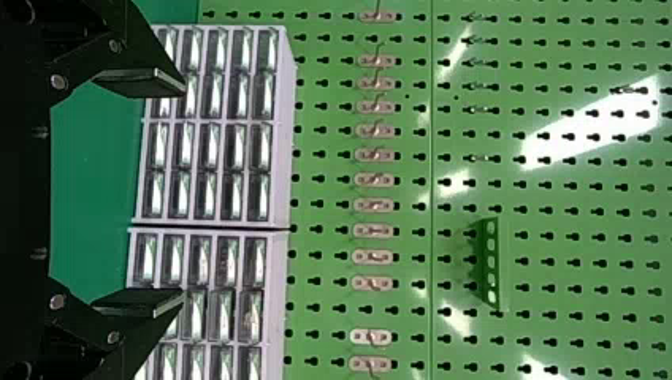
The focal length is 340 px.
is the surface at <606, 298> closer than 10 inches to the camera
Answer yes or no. No.
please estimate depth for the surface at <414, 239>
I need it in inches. 22.7 inches.
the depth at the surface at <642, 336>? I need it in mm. 541 millimetres.
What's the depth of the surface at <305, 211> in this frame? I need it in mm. 590 millimetres.
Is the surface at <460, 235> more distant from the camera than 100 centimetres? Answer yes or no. No.
